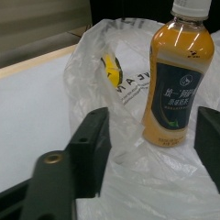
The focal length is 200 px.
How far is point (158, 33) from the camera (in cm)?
18.4
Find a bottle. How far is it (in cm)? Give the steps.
Pixel: (177, 78)
Opposite edges: (150, 69), (204, 75)
Size in the image = sqrt((204 - 150)^2 + (75 - 69)^2) = 54 px
Real size: about 5.2 cm
Distance = focal length * real size / size in the image = 200 * 5.2 / 54 = 19.3 cm
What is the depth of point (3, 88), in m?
0.32
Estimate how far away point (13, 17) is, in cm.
134.6
